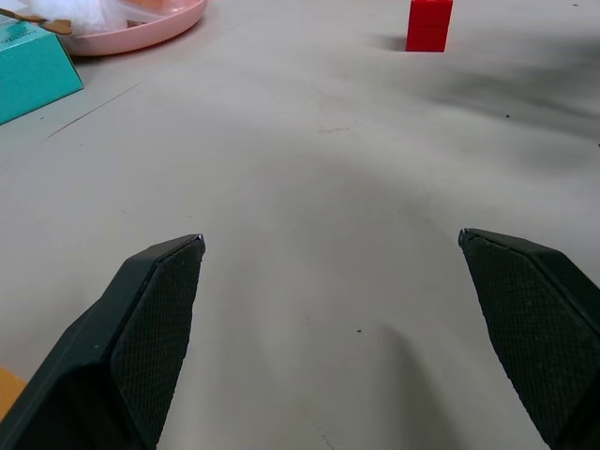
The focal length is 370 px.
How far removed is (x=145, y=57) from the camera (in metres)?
0.357

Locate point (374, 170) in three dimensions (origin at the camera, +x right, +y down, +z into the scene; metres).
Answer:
(0.040, -0.030, 0.198)

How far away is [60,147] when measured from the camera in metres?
0.255

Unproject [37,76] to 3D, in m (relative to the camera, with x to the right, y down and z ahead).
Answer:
(-0.197, -0.113, 0.274)

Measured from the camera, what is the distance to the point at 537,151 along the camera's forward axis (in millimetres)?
196

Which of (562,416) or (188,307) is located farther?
(188,307)

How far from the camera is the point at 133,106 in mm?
289

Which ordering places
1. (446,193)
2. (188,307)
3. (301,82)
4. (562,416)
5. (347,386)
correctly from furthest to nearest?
(301,82) > (446,193) > (347,386) > (188,307) > (562,416)

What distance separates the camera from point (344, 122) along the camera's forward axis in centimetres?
23.6

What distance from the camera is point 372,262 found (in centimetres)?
15.4

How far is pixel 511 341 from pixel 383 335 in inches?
2.20

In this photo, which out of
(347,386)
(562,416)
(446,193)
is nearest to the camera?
(562,416)

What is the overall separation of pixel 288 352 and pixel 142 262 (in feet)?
0.234

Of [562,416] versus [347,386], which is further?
[347,386]

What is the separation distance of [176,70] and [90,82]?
78 millimetres

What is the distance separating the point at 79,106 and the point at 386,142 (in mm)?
248

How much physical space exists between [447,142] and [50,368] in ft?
0.688

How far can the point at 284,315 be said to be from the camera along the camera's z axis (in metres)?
0.140

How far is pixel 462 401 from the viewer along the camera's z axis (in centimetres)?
11.0

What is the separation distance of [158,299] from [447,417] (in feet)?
0.296

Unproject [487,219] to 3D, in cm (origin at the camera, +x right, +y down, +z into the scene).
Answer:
(8.4, -0.3, 16.4)

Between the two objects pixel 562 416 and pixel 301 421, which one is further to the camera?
pixel 301 421

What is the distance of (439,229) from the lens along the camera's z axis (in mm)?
163
